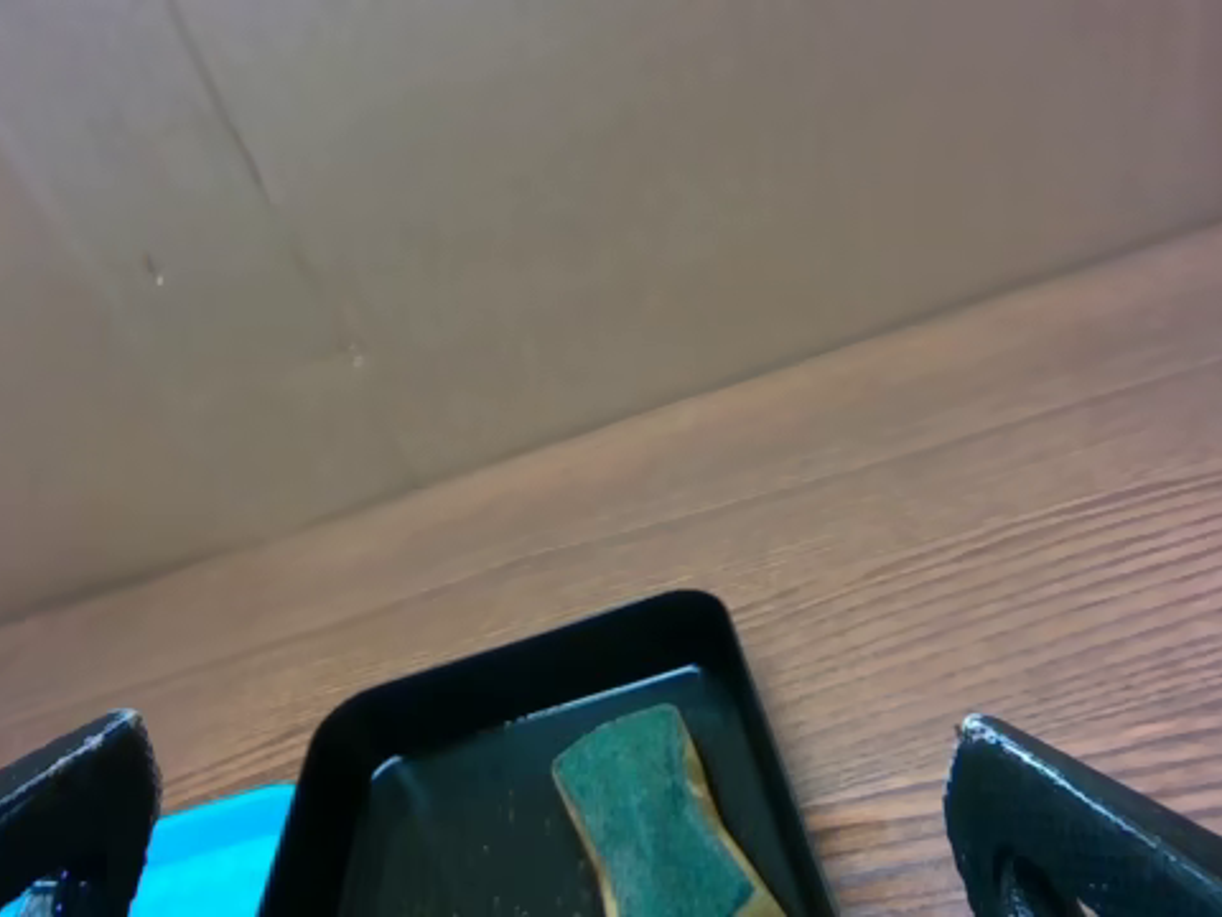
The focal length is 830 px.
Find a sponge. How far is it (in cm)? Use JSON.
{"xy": [632, 780], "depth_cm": 28.2}
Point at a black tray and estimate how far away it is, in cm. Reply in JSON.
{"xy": [428, 831], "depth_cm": 34.0}
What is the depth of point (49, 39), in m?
0.515
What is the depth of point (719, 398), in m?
0.606
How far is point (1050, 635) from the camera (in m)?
0.313
